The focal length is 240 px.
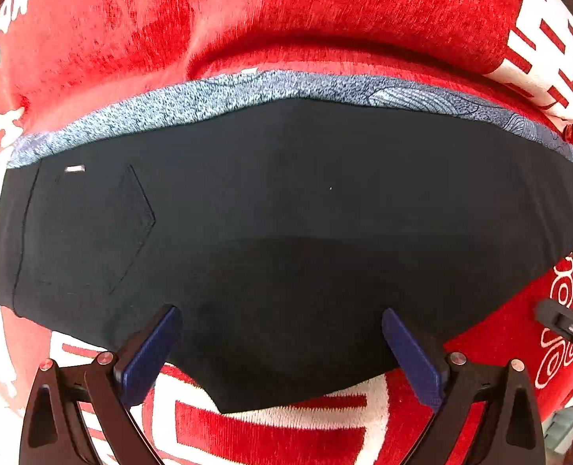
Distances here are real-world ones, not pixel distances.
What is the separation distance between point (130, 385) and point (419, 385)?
4.65 inches

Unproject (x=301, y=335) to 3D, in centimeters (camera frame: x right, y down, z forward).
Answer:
(0.9, 6.3, 14.0)

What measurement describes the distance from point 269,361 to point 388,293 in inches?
3.36

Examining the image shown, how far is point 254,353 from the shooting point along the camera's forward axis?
138 millimetres

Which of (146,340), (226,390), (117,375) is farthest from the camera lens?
(226,390)

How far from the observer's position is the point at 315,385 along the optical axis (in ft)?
0.412

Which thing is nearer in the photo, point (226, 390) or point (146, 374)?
point (146, 374)

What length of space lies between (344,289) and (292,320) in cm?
3.8

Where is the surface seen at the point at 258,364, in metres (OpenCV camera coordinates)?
(-0.017, 0.082, 0.134)

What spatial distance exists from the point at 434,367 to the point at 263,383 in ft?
0.331

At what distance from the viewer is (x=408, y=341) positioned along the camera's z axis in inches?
3.72

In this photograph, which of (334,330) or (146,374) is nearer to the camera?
(146,374)

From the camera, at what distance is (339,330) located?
138 mm

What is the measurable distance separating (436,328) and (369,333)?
4.7 cm

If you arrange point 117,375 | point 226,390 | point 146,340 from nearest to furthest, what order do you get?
point 117,375 < point 146,340 < point 226,390

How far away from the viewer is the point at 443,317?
129 mm

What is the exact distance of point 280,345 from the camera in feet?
0.455

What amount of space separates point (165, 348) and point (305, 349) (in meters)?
0.081

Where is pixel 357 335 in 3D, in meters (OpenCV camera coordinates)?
(0.044, 0.063, 0.134)

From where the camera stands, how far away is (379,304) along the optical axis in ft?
0.461

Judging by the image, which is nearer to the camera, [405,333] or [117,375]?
[117,375]

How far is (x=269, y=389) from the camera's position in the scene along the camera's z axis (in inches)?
4.99

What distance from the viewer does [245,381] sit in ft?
0.426
